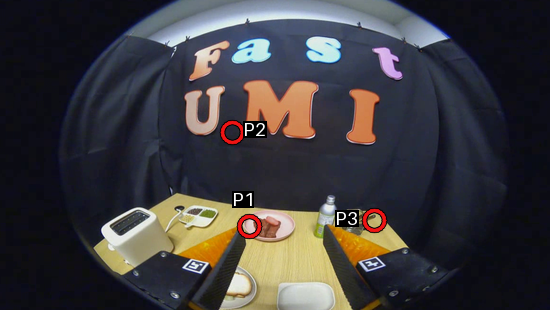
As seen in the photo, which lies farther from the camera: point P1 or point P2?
point P2

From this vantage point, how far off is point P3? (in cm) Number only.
55.9

